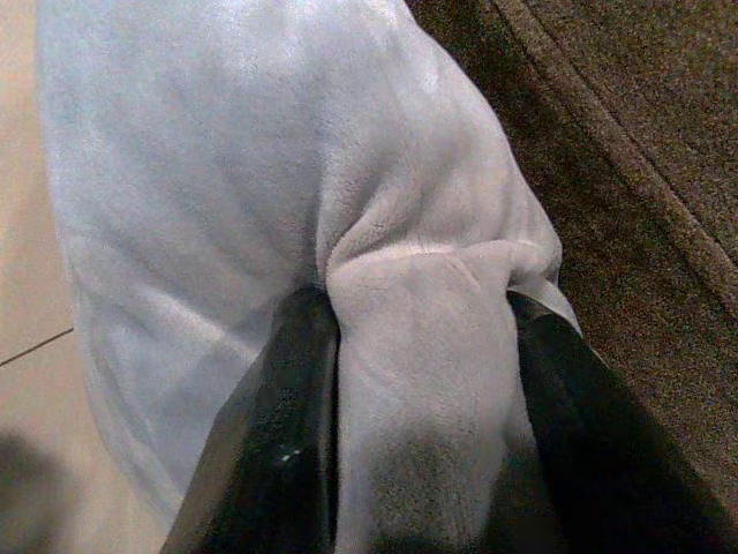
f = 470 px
Estimate the true distance between the spot at pixel column 232, row 70 and the spot at pixel column 220, row 286. (Unit: cm) Leave out the unit. 4.3
How much greater is the camera distance to the spot at pixel column 602, row 23 than to the spot at pixel column 531, row 352, in cm? Leave out the unit. 3.6
Is the spot at pixel column 276, row 161 less than 10 cm from the camera? (yes/no) Yes
Which is farther from the spot the photo was taken from, the spot at pixel column 364, row 411 or the spot at pixel column 135, row 240? spot at pixel column 135, row 240
